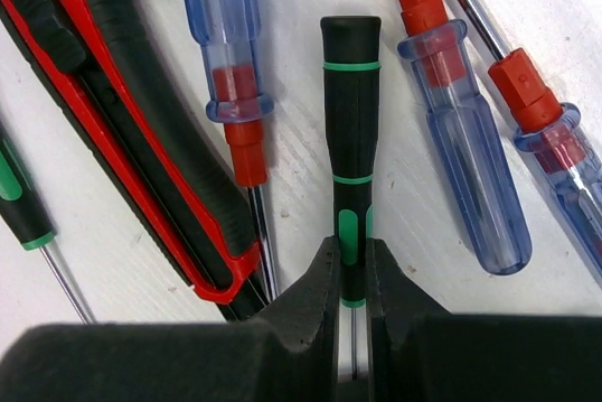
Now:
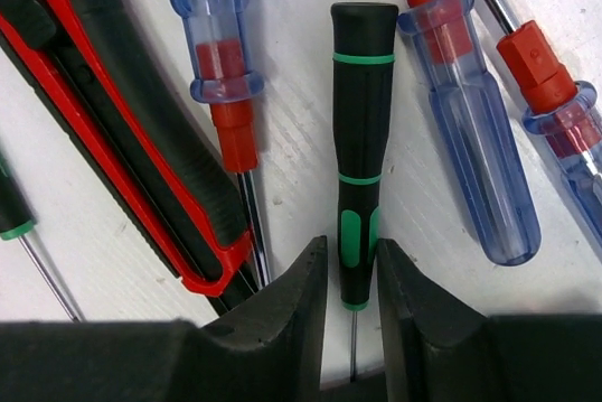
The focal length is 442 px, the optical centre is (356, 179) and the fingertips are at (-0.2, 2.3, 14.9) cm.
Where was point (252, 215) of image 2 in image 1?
[261, 227]
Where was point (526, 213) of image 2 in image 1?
[518, 225]
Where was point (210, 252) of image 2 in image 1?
[222, 261]
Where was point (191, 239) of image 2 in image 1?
[204, 249]
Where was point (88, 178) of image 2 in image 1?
[108, 192]
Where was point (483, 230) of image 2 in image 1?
[478, 241]
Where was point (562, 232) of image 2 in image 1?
[553, 244]
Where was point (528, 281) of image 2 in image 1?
[522, 291]
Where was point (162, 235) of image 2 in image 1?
[177, 246]
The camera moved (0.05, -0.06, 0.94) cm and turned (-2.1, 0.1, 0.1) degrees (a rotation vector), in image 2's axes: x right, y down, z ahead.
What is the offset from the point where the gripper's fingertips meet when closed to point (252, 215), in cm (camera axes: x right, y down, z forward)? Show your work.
Match in image 1: (261, 227)
Lens distortion: small
Without the rotation = (261, 227) rotated by (2.1, -0.1, -0.1) degrees = (261, 211)
Disparity in x = 261 - 252 = 9 px, too small to triangulate
Estimated depth ≈ 13.8 cm
Right of the camera = (x - centre x) * depth / focal length = (252 - 356) * 13.8 / 442 = -3.2 cm
Down from the camera = (y - centre y) * depth / focal length = (215 - 179) * 13.8 / 442 = 1.1 cm
Offset = (right, down, depth) - fingertips = (-3.2, 1.1, 13.8) - (-0.2, 2.3, 14.9) = (-3.0, -1.2, -1.1) cm
Between the fingers? maybe
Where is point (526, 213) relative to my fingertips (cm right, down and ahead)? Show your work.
Match in image 1: (518, 225)
Lens distortion: small
Without the rotation = (518, 225) rotated by (2.1, -0.1, -0.1) degrees = (517, 208)
Disparity in x = 517 - 526 = -9 px, too small to triangulate
Estimated depth ≈ 12.9 cm
Right of the camera = (x - centre x) * depth / focal length = (526 - 356) * 12.9 / 442 = 5.0 cm
Down from the camera = (y - centre y) * depth / focal length = (213 - 179) * 12.9 / 442 = 1.0 cm
Offset = (right, down, depth) - fingertips = (5.0, 1.0, 12.9) - (-0.2, 2.3, 14.9) = (5.2, -1.3, -2.0) cm
Between the fingers? no
